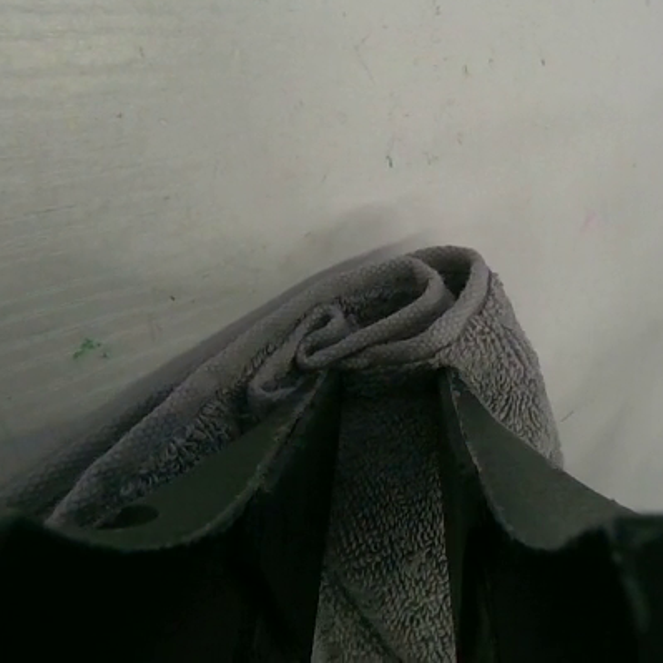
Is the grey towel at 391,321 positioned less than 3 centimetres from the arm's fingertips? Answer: Yep
